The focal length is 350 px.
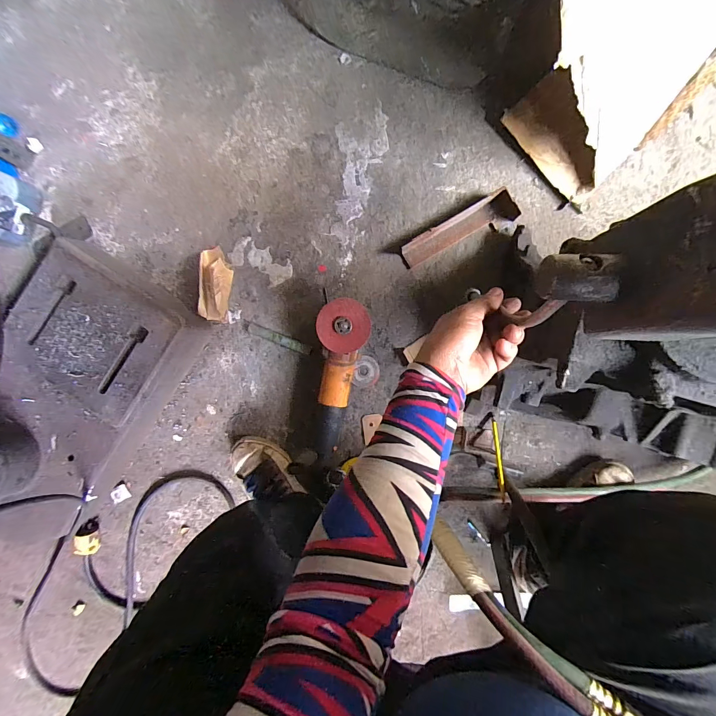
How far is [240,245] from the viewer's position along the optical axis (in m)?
0.70

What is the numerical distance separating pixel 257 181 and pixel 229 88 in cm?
20.0

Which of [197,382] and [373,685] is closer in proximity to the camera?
[373,685]

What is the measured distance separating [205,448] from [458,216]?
68.2 centimetres

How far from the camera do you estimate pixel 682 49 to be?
0.64m

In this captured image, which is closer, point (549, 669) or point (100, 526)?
point (549, 669)

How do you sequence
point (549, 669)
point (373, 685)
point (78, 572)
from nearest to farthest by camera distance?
point (373, 685), point (549, 669), point (78, 572)

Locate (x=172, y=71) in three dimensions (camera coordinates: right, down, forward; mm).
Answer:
(-384, -592, 717)

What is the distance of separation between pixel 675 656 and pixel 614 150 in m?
0.80

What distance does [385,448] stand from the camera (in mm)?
297

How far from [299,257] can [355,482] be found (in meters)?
0.52

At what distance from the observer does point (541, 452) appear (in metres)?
0.68

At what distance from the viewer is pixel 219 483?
711 mm

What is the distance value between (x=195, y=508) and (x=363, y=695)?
622 mm

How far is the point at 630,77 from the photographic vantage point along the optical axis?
665mm

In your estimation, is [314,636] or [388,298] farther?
[388,298]

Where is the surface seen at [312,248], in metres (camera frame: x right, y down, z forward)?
(-0.091, -0.218, 0.690)

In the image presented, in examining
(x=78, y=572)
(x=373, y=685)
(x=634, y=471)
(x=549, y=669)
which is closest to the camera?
(x=373, y=685)

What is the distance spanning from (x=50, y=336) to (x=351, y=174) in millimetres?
651

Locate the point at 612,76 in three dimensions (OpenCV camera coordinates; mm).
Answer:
(492, -545, 672)

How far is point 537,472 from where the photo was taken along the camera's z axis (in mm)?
678

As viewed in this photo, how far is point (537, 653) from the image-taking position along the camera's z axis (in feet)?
0.96

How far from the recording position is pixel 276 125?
2.296 ft
